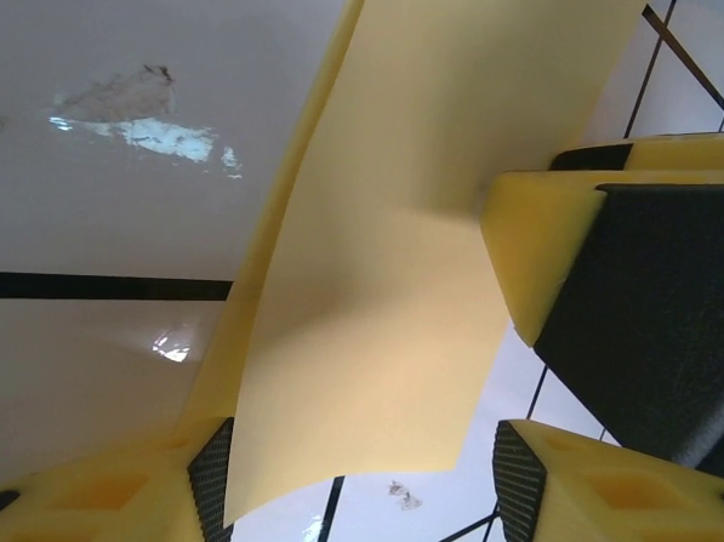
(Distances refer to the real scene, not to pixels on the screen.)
Give me the direct distance from point x=70, y=102 to point x=448, y=315. Reply in plain English.
Looks like 0.10 m.
What's the distance to point x=448, y=315 from the camera position? Reply in plain English.
Somewhere near 0.14 m.
What distance is point x=328, y=505 from the camera at? Reply in plain English.
Close to 0.13 m.
Depth reading at point x=328, y=85? Reply in plain English.
Estimated at 0.09 m.
Q: distance between point x=157, y=97 and point x=328, y=505? Reply in plain English.
0.11 m
